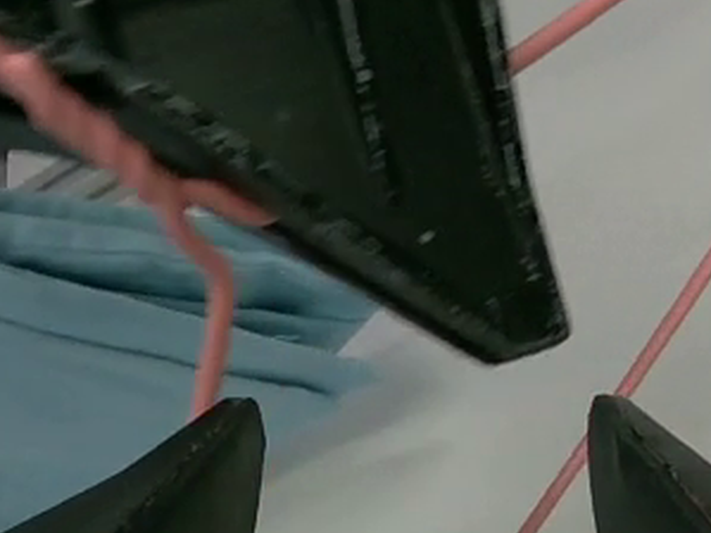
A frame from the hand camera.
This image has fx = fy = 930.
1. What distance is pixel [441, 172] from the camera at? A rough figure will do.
approximately 15 cm
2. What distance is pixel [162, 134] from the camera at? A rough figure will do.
approximately 14 cm
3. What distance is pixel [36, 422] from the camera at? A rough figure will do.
approximately 44 cm
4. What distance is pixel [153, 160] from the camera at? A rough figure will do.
approximately 14 cm
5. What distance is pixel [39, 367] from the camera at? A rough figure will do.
approximately 40 cm
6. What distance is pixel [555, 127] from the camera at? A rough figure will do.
approximately 56 cm
